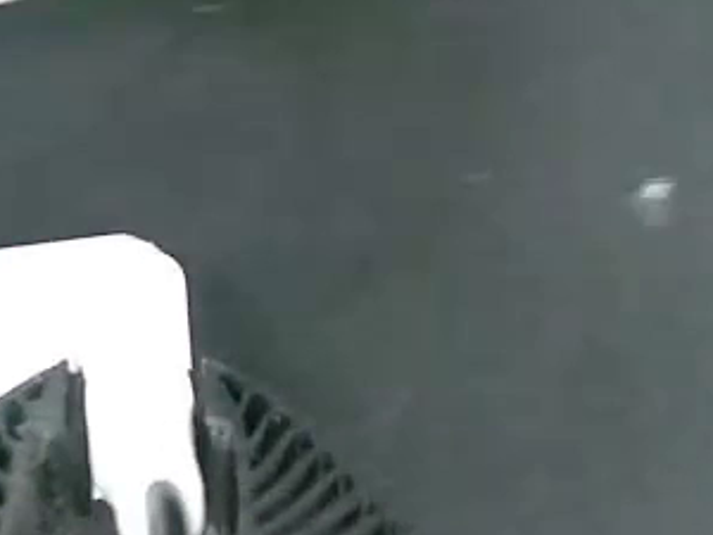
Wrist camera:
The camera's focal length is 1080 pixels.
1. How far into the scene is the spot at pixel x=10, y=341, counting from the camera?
Its depth is about 132 millimetres.
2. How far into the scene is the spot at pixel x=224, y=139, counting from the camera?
Its depth is about 154 millimetres.
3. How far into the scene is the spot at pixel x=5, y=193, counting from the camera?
Its depth is about 139 millimetres.
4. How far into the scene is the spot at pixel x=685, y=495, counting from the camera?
Its depth is about 210 millimetres.
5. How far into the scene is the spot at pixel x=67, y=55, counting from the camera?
Its depth is about 141 millimetres.
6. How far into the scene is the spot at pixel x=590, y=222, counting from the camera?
Its depth is about 191 millimetres.
